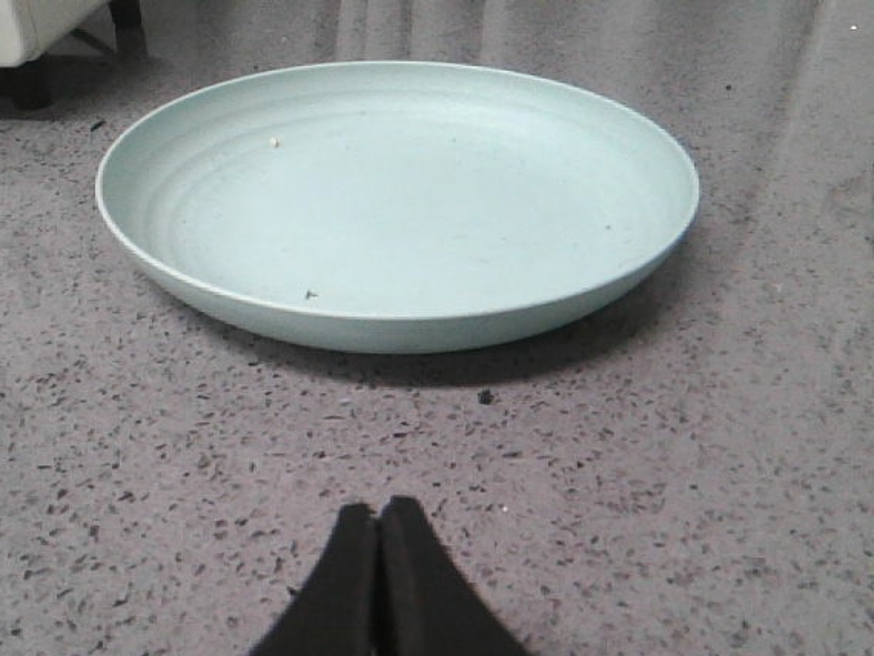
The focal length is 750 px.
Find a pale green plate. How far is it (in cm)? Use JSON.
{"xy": [360, 206], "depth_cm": 28.1}
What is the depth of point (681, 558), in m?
0.16
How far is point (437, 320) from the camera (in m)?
0.18
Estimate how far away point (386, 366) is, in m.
0.21
